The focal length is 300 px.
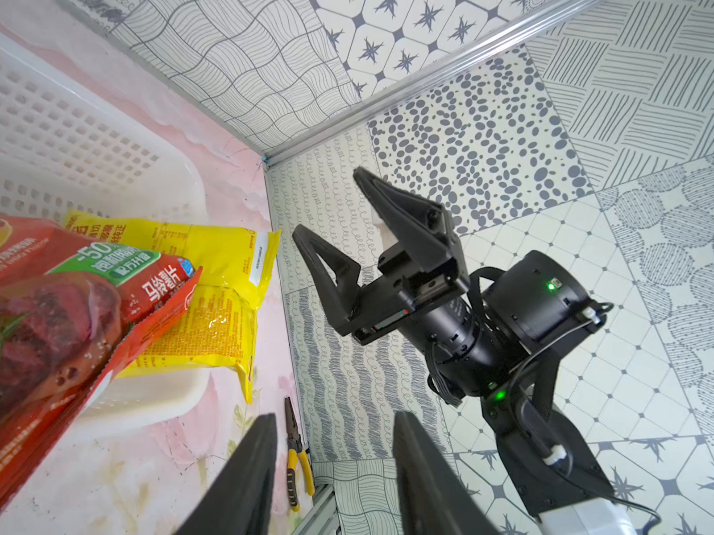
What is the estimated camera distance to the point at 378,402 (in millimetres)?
624

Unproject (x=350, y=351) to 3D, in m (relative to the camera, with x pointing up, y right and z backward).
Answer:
(-0.172, -0.018, -0.658)

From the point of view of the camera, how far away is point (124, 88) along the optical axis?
15.80 inches

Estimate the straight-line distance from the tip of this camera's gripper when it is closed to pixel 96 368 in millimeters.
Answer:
135

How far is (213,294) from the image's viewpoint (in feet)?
0.835

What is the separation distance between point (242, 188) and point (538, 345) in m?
0.568

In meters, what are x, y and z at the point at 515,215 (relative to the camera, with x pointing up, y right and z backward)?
(0.091, 0.290, -0.577)

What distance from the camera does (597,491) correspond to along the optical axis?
0.673 feet

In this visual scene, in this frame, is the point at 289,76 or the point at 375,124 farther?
the point at 375,124

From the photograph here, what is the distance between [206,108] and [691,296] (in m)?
0.878

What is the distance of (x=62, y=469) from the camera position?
0.813 ft

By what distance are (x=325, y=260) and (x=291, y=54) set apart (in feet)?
1.515

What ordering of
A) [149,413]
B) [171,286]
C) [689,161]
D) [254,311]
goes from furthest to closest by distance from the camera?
[689,161]
[254,311]
[149,413]
[171,286]

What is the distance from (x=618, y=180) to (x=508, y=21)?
35.3cm

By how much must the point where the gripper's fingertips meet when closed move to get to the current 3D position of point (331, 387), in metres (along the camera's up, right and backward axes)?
(-0.197, -0.051, -0.567)

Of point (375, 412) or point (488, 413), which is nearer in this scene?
point (488, 413)

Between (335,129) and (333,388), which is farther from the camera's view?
(335,129)

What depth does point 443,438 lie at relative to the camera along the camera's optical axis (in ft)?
1.883

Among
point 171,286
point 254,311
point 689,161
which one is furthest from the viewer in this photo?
point 689,161

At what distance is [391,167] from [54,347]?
2.099ft

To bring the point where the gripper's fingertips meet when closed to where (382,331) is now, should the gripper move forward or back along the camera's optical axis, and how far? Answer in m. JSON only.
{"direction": "forward", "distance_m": 0.140}

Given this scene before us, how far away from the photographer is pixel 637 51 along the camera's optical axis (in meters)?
0.546

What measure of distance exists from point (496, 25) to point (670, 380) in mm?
640

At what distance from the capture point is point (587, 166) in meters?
0.548

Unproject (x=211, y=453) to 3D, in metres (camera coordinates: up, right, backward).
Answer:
(-0.230, -0.194, -0.389)

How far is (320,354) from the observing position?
0.683m

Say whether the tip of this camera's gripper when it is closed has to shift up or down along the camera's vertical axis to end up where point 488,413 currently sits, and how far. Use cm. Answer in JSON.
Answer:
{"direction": "down", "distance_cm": 5.8}
